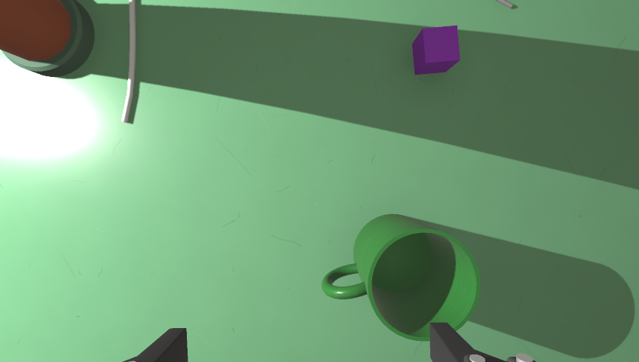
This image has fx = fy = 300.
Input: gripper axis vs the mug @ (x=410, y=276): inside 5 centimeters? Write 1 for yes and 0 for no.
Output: 0
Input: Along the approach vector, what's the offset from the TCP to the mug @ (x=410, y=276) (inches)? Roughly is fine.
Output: 8 inches
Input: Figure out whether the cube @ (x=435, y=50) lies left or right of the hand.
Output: Right
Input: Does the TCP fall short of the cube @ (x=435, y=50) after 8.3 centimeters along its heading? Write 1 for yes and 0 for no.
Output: 1
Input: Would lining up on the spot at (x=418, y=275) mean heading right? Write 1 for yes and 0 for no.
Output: 1
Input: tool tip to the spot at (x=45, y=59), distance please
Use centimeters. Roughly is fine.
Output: 38 centimeters
